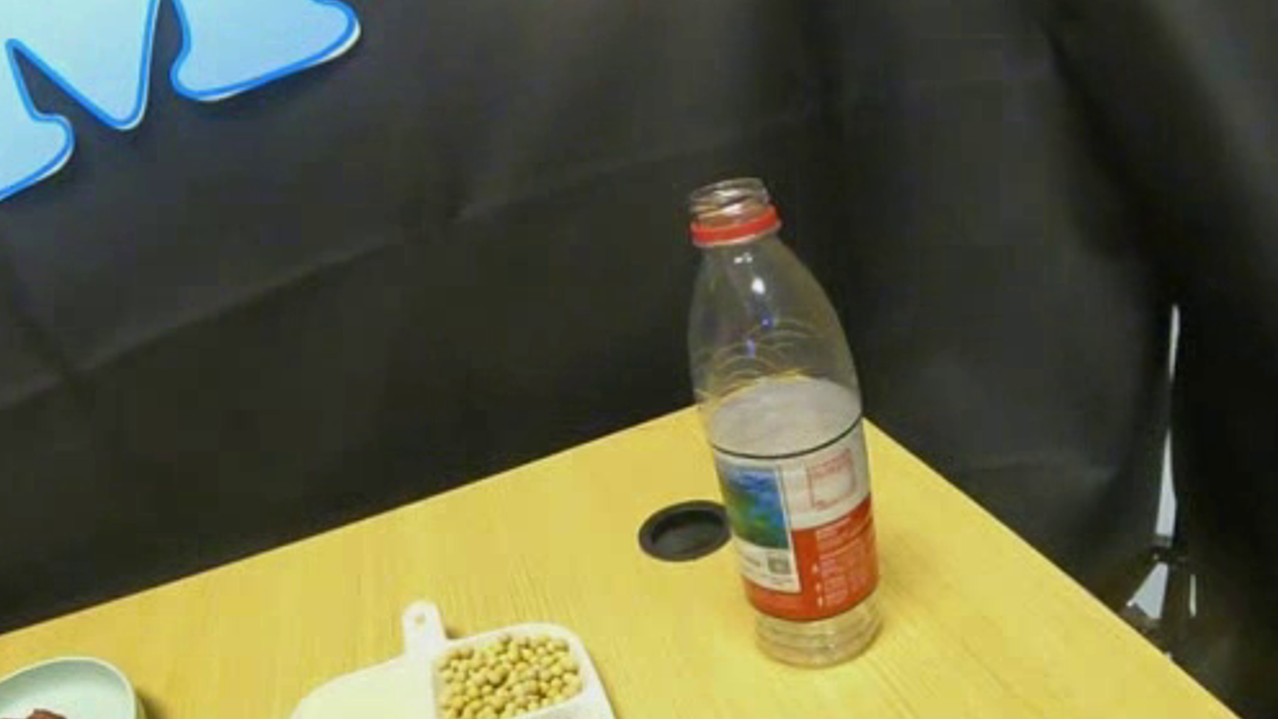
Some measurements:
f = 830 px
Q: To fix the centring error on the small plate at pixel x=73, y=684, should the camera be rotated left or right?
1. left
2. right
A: 1
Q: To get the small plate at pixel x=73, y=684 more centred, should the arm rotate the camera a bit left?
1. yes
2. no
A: 1
